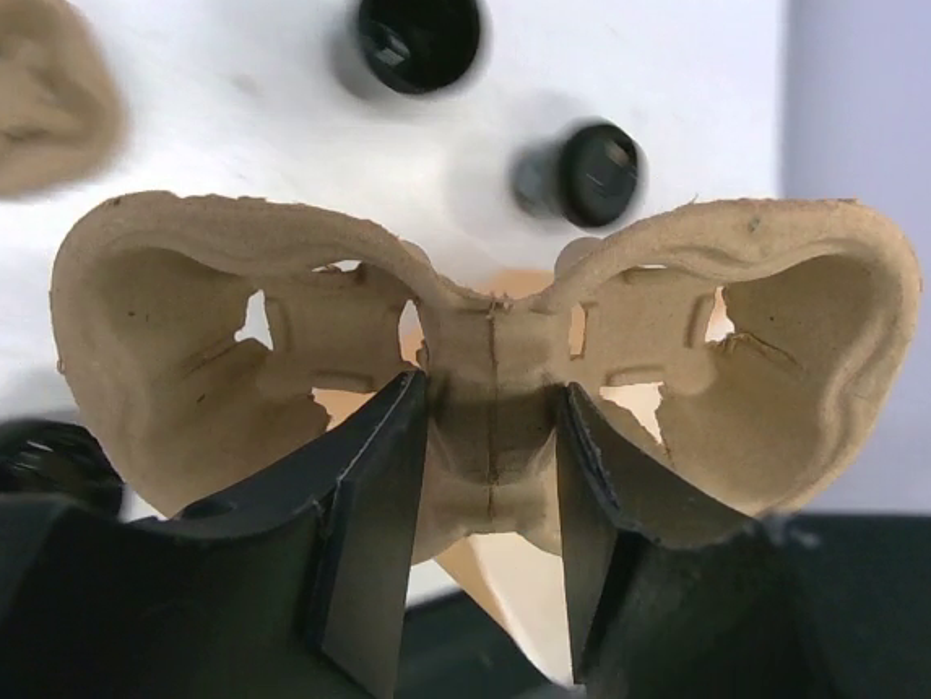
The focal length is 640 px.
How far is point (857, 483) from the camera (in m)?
0.80
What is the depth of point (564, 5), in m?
0.60
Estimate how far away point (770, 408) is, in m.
0.18
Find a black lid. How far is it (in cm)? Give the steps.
Location: (597, 179)
Edge pixels: (597, 124), (597, 226)
Size in the image = 226 − 124 = 102 px
Physical size ≈ 8.1 cm
Distance from the camera = focal length × physical size / size in the image = 640 × 8.1 / 102 = 50.8 cm
